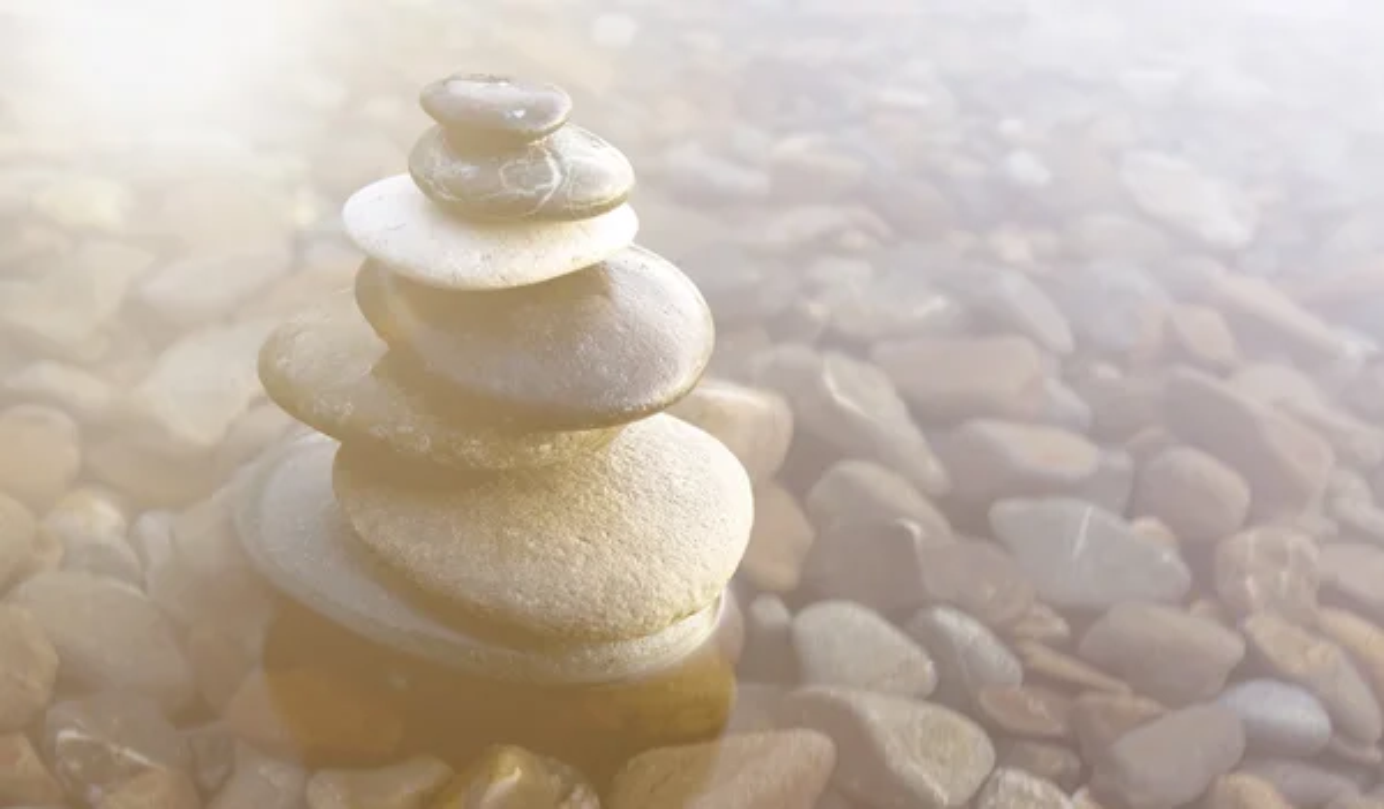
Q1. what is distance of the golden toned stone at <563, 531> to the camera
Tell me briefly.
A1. I'd say 56 cm.

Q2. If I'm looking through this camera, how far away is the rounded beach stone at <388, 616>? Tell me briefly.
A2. Depth: 56 cm.

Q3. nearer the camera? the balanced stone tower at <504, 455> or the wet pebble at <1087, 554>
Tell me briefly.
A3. The balanced stone tower is in front.

